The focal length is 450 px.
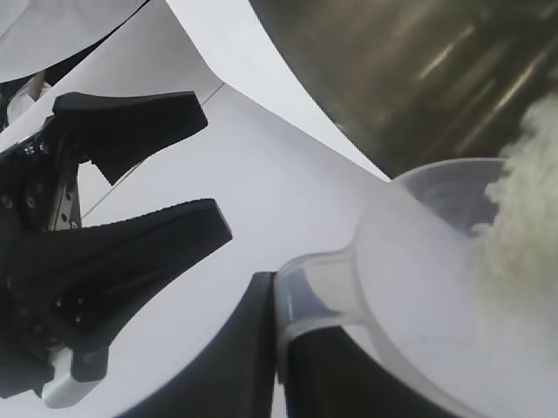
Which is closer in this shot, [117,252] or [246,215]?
[117,252]

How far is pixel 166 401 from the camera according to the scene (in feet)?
0.212

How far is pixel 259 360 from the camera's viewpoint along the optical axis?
0.079 metres

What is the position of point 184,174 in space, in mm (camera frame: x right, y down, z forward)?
(-152, -35, 685)

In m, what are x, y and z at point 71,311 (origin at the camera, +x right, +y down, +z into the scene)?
(-0.073, 0.039, 0.156)

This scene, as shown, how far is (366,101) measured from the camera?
19.3 centimetres

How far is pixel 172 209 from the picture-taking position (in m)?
0.155

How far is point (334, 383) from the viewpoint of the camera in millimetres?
70

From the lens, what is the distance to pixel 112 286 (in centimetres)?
16.3

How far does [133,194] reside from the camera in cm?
70.3

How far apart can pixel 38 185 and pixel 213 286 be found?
39.3 cm

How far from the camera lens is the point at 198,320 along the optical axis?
56.1 cm

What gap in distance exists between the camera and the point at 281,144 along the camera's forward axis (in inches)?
25.34

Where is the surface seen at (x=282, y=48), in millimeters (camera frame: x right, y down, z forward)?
(-1, -60, 182)

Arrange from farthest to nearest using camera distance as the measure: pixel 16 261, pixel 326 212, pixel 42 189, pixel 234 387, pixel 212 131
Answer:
1. pixel 212 131
2. pixel 326 212
3. pixel 42 189
4. pixel 16 261
5. pixel 234 387

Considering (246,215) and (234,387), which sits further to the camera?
(246,215)

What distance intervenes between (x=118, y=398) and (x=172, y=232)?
1.627ft

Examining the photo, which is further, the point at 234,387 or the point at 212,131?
the point at 212,131

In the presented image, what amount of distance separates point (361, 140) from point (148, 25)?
79.0 centimetres

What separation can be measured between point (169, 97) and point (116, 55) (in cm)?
72.5

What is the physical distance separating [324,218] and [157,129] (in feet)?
1.142

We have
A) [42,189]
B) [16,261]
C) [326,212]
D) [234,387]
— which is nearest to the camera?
[234,387]

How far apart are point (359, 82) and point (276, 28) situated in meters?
0.041
